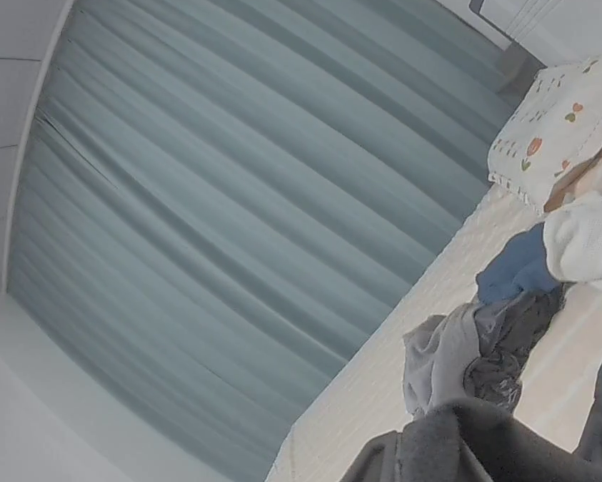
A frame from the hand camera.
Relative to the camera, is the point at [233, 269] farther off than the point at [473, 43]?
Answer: Yes.
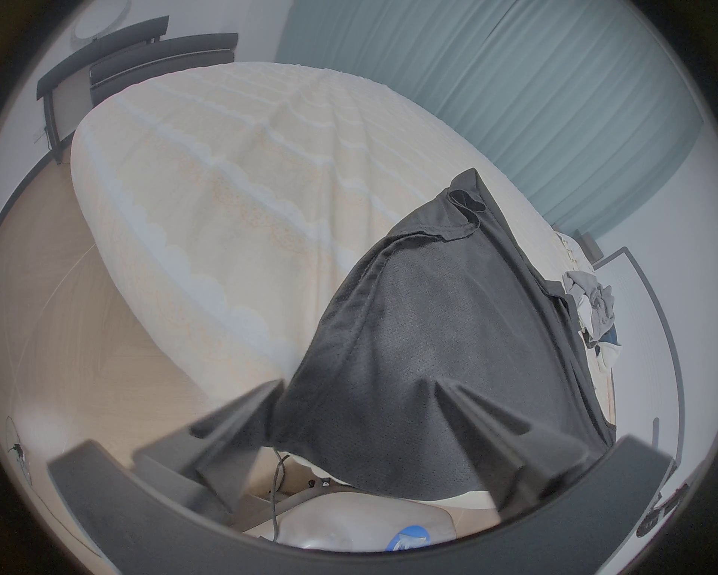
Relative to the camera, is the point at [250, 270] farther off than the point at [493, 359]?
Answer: No.
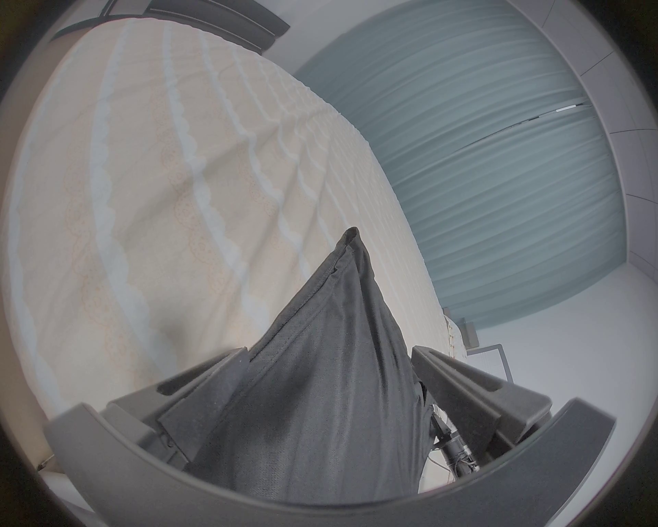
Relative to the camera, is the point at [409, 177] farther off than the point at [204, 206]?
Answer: Yes.
